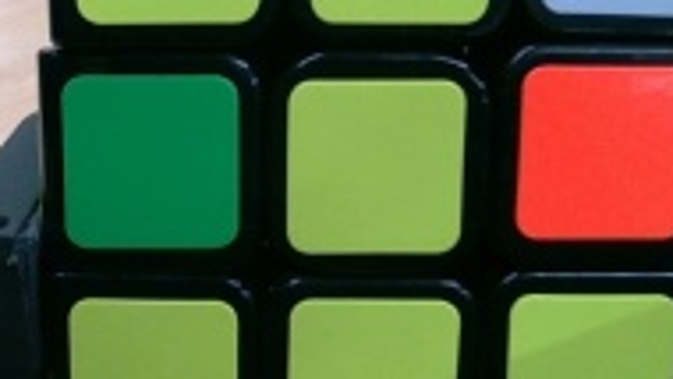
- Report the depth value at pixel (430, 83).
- 0.073 meters
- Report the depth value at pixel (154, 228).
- 0.075 meters
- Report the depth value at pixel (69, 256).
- 0.076 meters
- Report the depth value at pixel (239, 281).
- 0.077 meters
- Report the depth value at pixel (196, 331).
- 0.077 meters
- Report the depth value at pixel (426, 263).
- 0.077 meters
